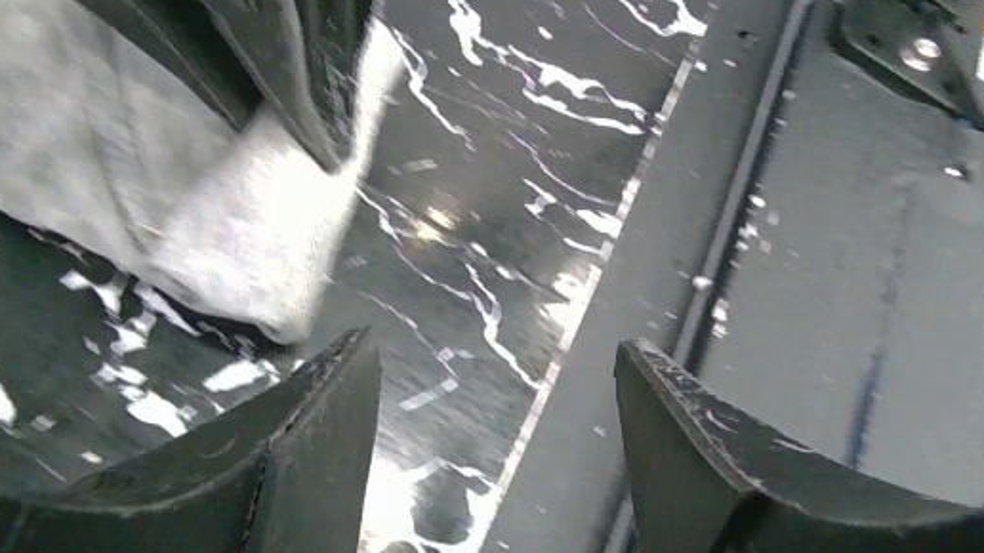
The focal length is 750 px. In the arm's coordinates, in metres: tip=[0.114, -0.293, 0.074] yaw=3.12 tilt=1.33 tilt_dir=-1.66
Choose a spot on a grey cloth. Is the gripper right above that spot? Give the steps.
Grey cloth: at (33, 107)
Going straight down, the gripper lands at: (435, 430)
Error right in the picture: about -0.115 m
Error up in the picture: about 0.071 m
Picture right, in the arm's axes = (cos(yaw), sin(yaw)) = (cos(3.12), sin(3.12)) = (-1.000, 0.022)
Picture up, in the arm's axes = (-sin(yaw), cos(yaw)) = (-0.022, -1.000)
Move = error right * picture right + error up * picture up = -0.115 * (-1.000, 0.022) + 0.071 * (-0.022, -1.000) = (0.113, -0.074) m
Goal = tip + move = (0.114, -0.293) + (0.113, -0.074) = (0.227, -0.367) m
Length of the move = sqrt(0.113^2 + (-0.074)^2) = 0.135 m
Lined up (within 0.02 m)? 0.135 >= 0.02, so no
